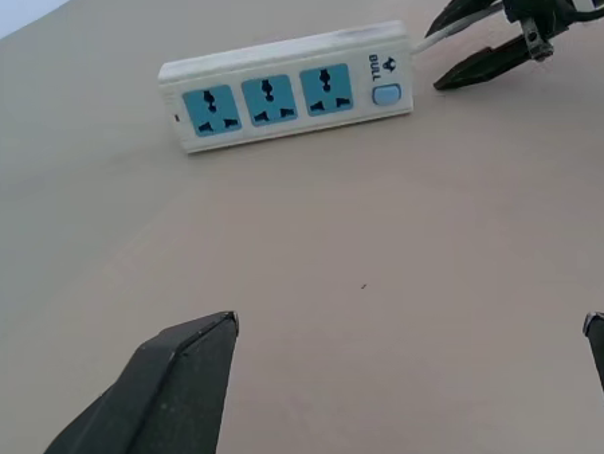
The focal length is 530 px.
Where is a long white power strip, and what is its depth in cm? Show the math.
Position in the image: (334, 79)
Opposite edges: (169, 109), (409, 65)
Apparent span = √((409 − 169)² + (109 − 65)²) = 244 px
Actual span ≈ 16.5 cm
Distance = focal length × actual span / apparent span = 530 × 16.5 / 244 = 35.8 cm
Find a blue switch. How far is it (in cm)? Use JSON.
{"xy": [384, 94], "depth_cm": 37.0}
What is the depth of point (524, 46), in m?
0.36
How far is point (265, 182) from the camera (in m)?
0.35
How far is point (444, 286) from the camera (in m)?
0.28
